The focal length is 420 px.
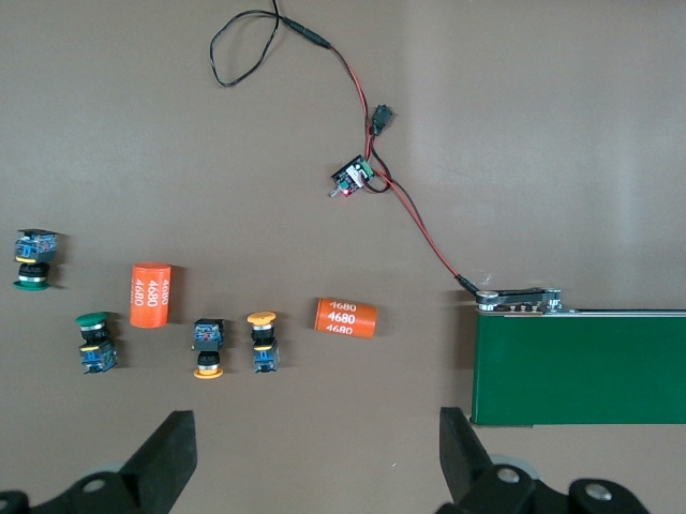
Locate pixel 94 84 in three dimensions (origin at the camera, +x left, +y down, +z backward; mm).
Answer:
(330, -233, -540)

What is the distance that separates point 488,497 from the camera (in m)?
0.096

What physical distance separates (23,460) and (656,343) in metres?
0.904

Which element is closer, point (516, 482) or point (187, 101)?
point (516, 482)

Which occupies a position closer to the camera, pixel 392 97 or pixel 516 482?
pixel 516 482

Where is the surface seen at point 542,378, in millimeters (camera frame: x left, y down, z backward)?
(-256, 153, -538)

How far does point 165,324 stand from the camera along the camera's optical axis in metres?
0.592

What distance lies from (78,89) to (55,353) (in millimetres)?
369

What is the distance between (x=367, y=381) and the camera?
0.609 m

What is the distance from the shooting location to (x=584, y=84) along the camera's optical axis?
21.84 inches

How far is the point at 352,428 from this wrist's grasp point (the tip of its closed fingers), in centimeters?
49.1

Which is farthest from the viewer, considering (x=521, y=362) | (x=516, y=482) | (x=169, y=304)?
(x=169, y=304)

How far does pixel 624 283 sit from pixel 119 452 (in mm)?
782

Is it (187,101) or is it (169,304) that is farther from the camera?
(169,304)

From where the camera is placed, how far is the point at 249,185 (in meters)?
0.564

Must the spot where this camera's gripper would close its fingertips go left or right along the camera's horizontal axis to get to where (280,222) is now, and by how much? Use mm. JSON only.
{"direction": "left", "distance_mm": 81}

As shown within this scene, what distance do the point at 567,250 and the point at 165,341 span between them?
589 mm

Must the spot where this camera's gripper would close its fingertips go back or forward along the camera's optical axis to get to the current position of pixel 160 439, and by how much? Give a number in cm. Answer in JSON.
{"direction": "back", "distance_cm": 3.8}

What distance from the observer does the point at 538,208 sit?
0.577m

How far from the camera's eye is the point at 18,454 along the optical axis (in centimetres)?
60.8

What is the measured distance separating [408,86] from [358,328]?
32.9 centimetres

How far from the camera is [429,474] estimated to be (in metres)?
0.631

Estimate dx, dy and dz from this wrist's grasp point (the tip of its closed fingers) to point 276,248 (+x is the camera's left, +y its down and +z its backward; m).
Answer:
(0.087, -0.080, -0.414)

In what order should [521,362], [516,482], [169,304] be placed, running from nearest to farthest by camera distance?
[516,482], [521,362], [169,304]

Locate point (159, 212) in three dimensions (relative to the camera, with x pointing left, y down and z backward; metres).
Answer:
(0.257, -0.068, -0.568)

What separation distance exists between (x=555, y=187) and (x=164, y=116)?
541 millimetres

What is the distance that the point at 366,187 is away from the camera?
0.568 meters
